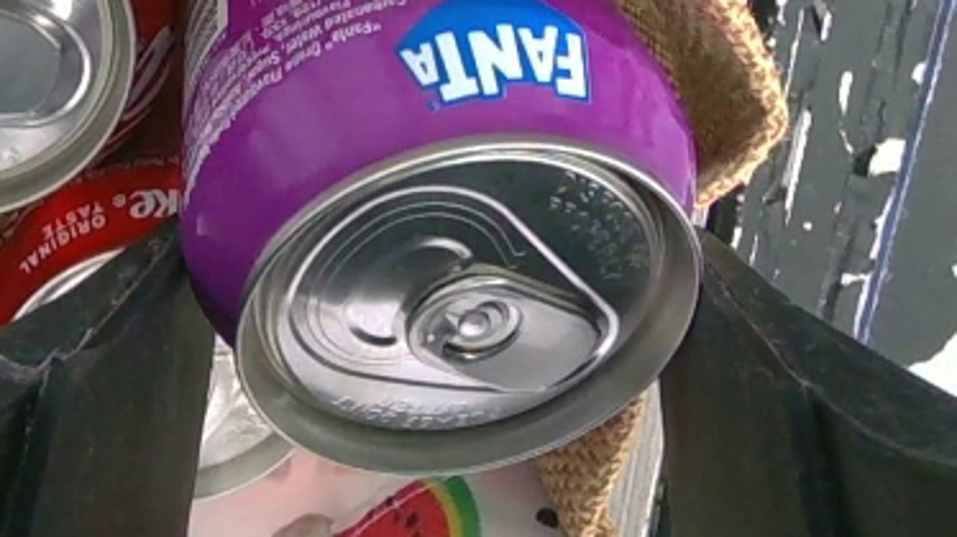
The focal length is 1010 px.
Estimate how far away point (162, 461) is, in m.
0.12
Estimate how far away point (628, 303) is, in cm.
11.8
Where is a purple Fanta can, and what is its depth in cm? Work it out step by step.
Location: (441, 249)
Endpoints: (185, 163), (694, 163)
Apparent size = 694 - 185 = 509 px
Actual size ≈ 5.9 cm
Depth = focal length · actual size / apparent size = 1010 · 5.9 / 509 = 11.7 cm
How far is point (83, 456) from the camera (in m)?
0.09
